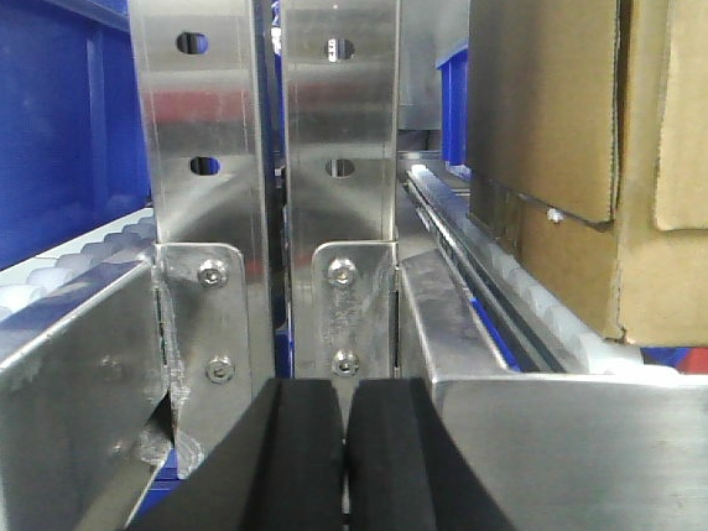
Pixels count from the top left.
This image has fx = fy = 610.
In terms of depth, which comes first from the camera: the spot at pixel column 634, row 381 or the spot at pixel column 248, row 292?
The spot at pixel column 634, row 381 is nearer.

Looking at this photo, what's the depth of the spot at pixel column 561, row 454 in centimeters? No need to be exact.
Looks like 15 cm.

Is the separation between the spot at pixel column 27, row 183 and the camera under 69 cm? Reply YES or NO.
YES

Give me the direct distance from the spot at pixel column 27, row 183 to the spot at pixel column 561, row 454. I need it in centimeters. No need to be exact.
About 36 cm, straight-line.

